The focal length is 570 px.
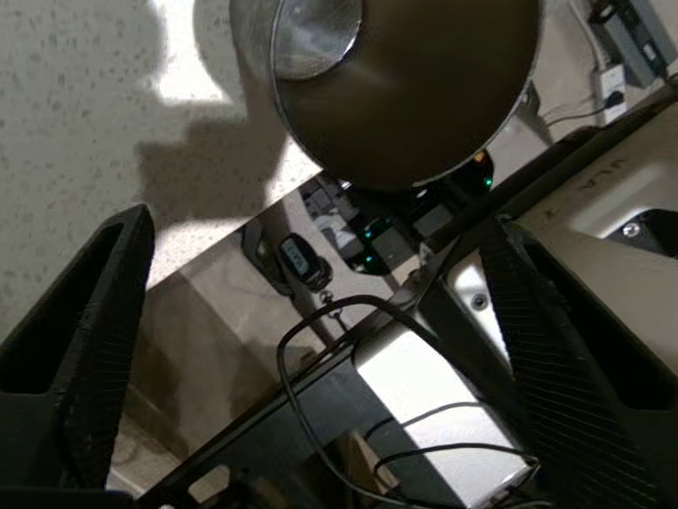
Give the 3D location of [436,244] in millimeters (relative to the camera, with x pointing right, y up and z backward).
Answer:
(75, 8, -455)

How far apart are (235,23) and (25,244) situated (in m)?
0.141

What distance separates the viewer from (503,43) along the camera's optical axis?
186mm

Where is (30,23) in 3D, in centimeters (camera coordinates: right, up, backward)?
(-12.4, 9.3, -21.4)

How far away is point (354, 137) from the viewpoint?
0.204 metres

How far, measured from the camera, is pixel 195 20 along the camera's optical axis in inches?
9.30

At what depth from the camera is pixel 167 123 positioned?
25.2cm

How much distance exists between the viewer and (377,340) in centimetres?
38.3

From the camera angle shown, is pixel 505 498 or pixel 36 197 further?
pixel 505 498

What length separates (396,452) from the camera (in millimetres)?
399

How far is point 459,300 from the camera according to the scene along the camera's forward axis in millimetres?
393

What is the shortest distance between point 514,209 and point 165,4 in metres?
0.280

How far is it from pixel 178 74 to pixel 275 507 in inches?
12.05

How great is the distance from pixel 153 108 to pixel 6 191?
7.7cm

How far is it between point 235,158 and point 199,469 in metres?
0.239

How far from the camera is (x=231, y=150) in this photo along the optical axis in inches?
10.57

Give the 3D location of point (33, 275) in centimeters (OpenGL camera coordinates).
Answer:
(-15.0, -1.0, -26.0)

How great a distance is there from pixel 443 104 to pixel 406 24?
0.054 metres

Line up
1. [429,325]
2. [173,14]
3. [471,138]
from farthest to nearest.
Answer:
[429,325]
[173,14]
[471,138]

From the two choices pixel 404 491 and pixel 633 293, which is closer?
pixel 633 293

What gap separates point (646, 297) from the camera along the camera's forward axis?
24.3cm

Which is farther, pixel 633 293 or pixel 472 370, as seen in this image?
pixel 472 370

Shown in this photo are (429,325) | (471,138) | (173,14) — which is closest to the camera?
(471,138)
